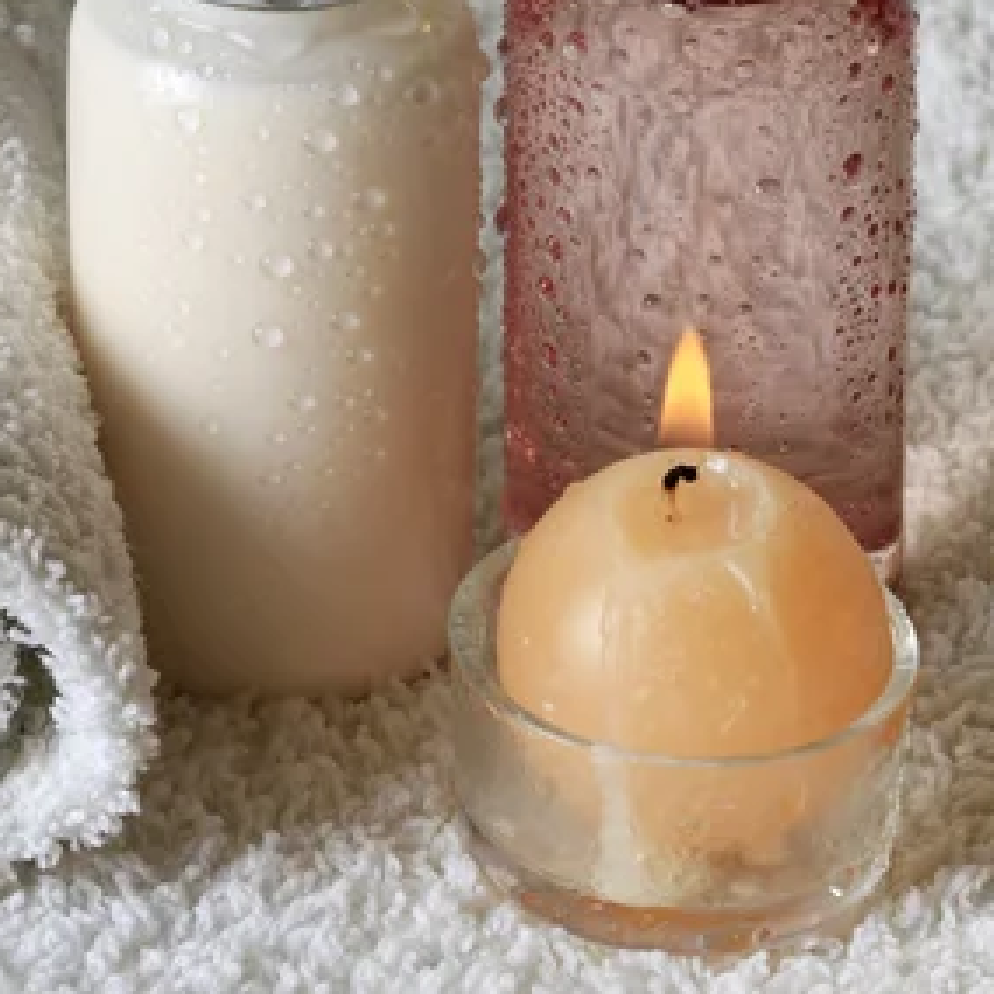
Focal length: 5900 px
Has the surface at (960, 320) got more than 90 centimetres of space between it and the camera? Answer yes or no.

No

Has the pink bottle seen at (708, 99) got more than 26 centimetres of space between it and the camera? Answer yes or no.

Yes

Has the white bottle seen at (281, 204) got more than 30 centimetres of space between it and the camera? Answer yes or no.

Yes

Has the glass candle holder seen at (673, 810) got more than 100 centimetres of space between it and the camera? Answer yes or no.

No

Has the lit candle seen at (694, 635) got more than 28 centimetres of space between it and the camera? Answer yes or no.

Yes

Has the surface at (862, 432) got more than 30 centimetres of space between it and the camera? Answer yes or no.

Yes

